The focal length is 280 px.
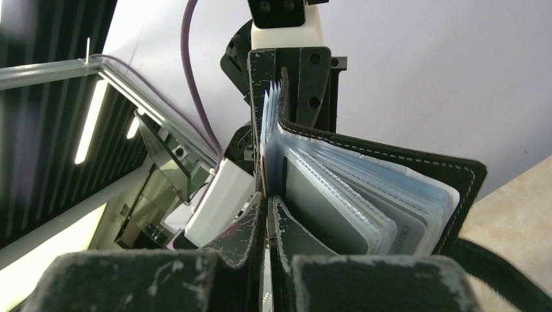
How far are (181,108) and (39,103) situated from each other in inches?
87.78

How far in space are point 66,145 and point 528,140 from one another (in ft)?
11.485

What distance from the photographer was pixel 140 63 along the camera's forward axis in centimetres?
76.1

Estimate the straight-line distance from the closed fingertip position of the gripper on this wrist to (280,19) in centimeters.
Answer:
14.4

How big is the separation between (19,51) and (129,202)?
344.7 cm

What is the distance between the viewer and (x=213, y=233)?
1.427ft

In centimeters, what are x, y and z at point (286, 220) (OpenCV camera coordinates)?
(0.4, 2.2, 10.1)

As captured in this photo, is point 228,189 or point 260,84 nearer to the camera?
point 260,84

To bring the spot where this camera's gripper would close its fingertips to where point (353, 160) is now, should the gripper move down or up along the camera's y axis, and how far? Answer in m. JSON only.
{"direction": "up", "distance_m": 0.019}

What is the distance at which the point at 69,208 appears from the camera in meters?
3.776

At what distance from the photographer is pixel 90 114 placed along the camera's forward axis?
279.7cm

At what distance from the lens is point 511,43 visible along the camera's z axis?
479 mm

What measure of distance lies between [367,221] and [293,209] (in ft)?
0.122

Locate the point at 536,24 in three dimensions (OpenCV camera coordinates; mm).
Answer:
(427, -219, 458)

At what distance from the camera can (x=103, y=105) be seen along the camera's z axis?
9.627 feet

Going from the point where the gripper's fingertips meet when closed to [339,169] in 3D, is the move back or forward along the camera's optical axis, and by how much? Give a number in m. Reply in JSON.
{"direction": "back", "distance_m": 0.030}

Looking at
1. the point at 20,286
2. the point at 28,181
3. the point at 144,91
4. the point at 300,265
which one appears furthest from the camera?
the point at 20,286

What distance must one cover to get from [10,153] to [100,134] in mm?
957

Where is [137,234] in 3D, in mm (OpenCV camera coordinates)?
(-2415, 1332, 4877)

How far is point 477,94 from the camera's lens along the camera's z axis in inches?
20.74

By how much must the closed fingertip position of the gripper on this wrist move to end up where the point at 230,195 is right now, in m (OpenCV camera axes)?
(-0.059, 0.032, 0.239)

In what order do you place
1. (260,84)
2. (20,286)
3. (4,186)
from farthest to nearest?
(20,286), (4,186), (260,84)

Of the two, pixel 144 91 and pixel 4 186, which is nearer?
pixel 144 91

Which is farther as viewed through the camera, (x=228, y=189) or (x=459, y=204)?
(x=228, y=189)

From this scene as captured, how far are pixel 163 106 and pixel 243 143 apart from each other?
1.759 feet

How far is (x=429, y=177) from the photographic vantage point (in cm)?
10.6

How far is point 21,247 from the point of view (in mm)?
3215
